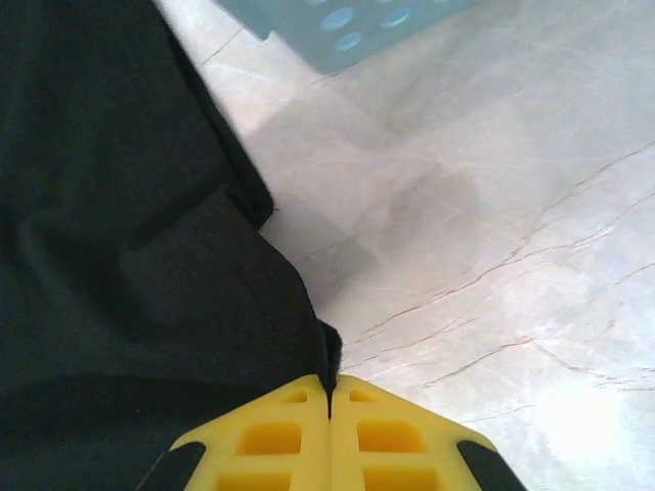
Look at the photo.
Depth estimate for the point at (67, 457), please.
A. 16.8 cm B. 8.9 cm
A
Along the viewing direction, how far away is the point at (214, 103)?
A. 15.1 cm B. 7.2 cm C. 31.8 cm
A
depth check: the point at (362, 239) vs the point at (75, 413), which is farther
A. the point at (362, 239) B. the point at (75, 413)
B
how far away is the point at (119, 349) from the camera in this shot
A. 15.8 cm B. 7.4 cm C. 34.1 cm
A
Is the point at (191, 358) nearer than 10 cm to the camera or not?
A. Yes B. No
B
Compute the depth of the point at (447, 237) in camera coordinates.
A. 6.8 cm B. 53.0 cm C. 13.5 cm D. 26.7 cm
C
